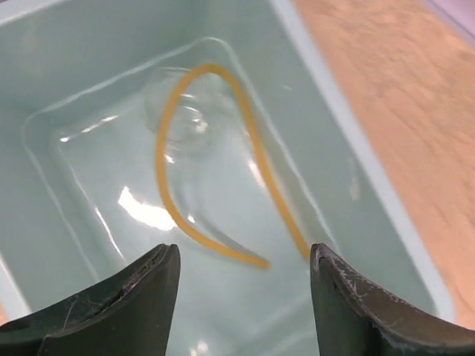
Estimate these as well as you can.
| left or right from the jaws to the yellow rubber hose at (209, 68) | left |
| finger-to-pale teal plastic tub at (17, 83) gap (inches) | 8 |
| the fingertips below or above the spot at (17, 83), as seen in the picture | below |
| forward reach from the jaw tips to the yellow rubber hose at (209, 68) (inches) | 9 |
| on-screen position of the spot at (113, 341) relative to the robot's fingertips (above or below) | below |
